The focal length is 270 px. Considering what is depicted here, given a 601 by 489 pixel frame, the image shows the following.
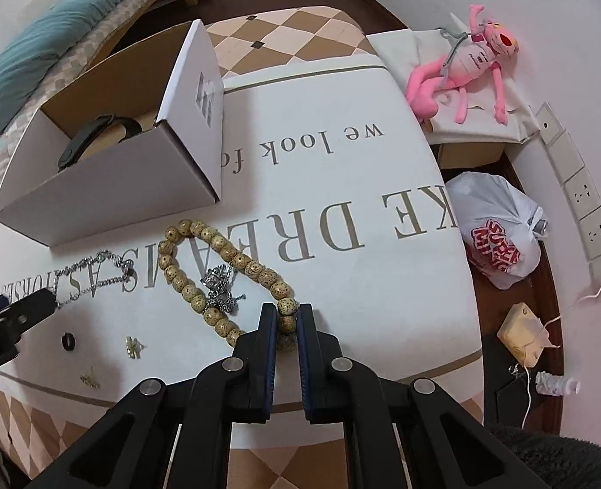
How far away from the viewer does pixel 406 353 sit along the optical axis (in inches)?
4.73

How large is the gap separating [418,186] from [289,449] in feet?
0.538

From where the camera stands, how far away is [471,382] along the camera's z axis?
0.362ft

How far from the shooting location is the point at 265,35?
0.224m

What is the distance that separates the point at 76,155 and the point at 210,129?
0.305 feet

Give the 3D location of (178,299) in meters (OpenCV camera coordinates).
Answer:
(-0.069, 0.031, 0.138)

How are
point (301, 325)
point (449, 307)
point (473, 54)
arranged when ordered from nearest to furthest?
point (301, 325) → point (449, 307) → point (473, 54)

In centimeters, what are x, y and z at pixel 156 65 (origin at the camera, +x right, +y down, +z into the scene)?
(-11.1, -14.1, 15.3)

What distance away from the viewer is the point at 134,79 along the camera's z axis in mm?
158

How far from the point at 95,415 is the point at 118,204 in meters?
0.147

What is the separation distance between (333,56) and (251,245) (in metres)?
0.188

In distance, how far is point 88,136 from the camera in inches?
4.90

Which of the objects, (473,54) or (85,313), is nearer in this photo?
(85,313)

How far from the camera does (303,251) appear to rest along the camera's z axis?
0.466 ft

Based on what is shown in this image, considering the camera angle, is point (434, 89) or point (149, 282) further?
point (434, 89)

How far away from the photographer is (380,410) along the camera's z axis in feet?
0.181

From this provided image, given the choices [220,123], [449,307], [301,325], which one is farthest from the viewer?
[220,123]

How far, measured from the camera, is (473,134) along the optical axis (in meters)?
0.454

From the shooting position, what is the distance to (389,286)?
13.2 centimetres

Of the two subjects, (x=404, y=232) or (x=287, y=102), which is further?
(x=287, y=102)

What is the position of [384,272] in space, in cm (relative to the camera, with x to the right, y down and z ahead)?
(4.4, 1.5, 13.5)

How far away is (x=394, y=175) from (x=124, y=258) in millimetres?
181

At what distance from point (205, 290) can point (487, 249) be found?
495mm
